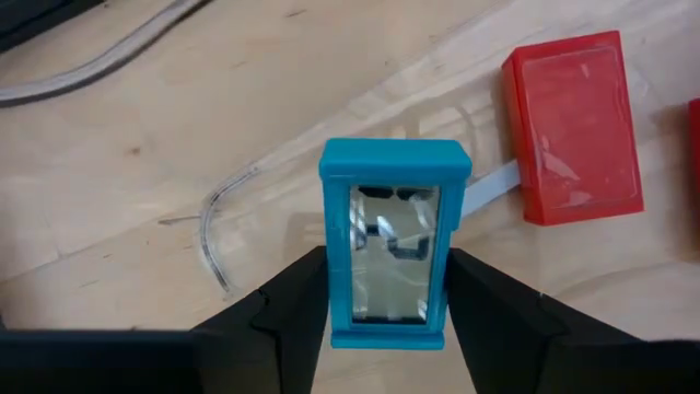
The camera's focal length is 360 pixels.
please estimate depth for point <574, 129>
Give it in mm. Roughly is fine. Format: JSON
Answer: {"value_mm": 120}
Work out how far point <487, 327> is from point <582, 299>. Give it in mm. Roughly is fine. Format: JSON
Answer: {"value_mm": 85}
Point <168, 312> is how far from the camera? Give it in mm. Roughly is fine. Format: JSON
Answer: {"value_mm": 159}
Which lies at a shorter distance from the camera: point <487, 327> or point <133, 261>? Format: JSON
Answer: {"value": "point <487, 327>"}
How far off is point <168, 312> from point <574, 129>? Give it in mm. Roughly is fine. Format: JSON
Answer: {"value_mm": 179}
